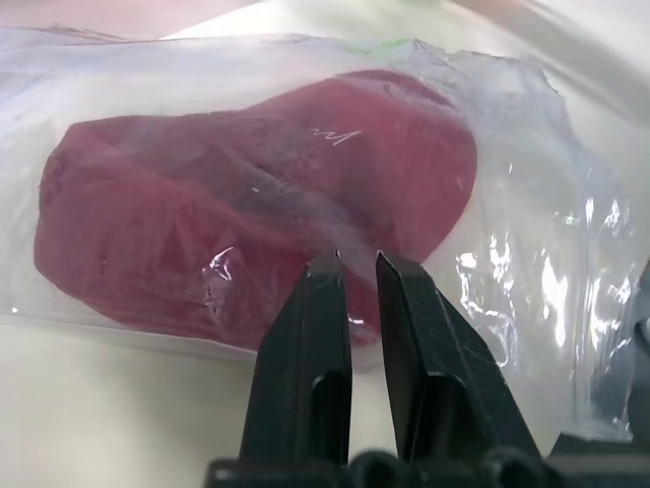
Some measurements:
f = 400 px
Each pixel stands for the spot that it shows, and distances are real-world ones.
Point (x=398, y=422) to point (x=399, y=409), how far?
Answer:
0.1 inches.
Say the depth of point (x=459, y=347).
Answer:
2.5 inches.
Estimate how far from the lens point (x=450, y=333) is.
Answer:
2.6 inches.
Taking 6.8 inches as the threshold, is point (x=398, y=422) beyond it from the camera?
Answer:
No.
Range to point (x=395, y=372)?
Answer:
2.9 inches.
